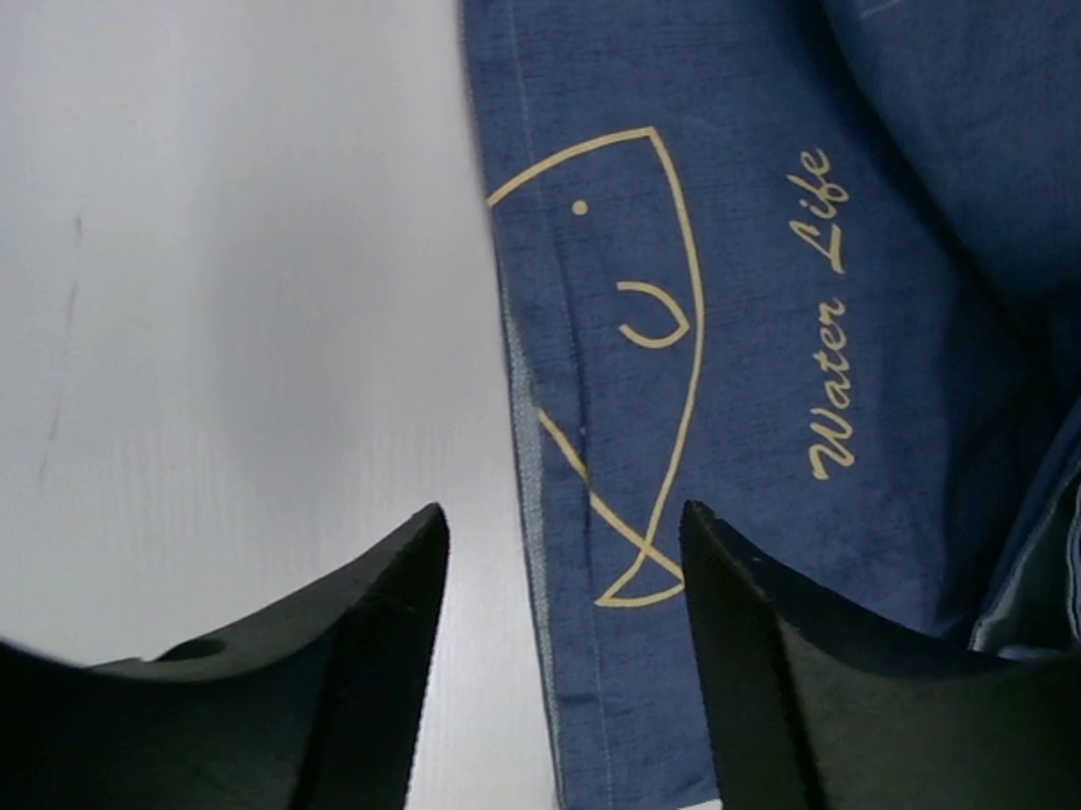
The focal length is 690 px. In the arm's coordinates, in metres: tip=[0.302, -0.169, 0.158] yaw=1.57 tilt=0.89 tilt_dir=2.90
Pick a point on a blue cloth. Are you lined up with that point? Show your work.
Blue cloth: at (760, 330)
Where the gripper would land if lowered straight down: (460, 463)
Offset right in the image ~ 0.137 m
Offset up in the image ~ 0.058 m
Image right, in the arm's axes = (cos(yaw), sin(yaw)) = (cos(1.57), sin(1.57)) = (0.001, 1.000)
Image up, in the arm's axes = (-sin(yaw), cos(yaw)) = (-1.000, 0.001)
Move = offset right * image right + offset up * image up = 0.137 * (0.001, 1.000) + 0.058 * (-1.000, 0.001) = (-0.058, 0.137) m
Goal = tip + move = (0.302, -0.169) + (-0.058, 0.137) = (0.244, -0.032) m
Distance to move = sqrt((-0.058)**2 + 0.137**2) = 0.149 m
Lined up (within 0.02 m)? 0.149 >= 0.02, so no
